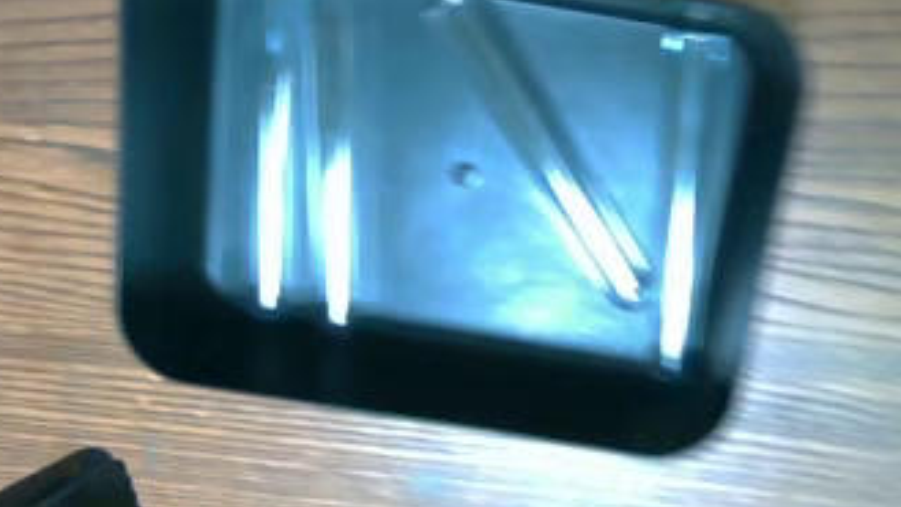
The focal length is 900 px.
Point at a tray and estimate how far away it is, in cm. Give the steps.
Location: (171, 308)
Edge pixels: (121, 139), (764, 243)
Size in the image = sqrt((764 - 121)**2 + (243 - 139)**2) = 651 px
Actual size ~ 19.2 cm
Distance = focal length * actual size / size in the image = 900 * 19.2 / 651 = 26.5 cm
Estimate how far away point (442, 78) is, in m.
0.278
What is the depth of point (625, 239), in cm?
29.0
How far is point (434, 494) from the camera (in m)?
0.318
